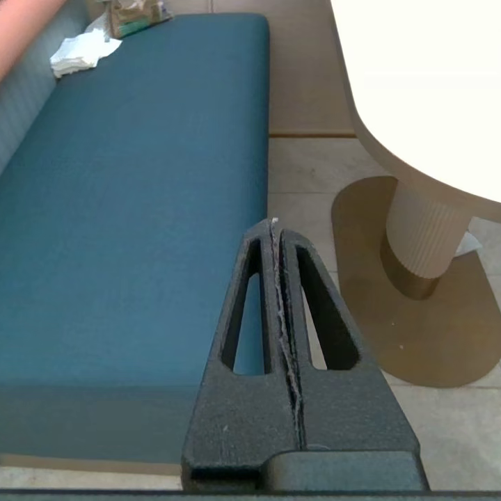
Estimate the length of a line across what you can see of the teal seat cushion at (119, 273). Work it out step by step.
True size ~ 112.7 cm
Endpoints: (2, 459), (268, 39)
Apparent size = sqrt((268 - 2)**2 + (459 - 39)**2) = 497 px
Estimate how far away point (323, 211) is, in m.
1.40
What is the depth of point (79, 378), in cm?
53.1
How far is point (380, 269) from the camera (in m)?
1.24
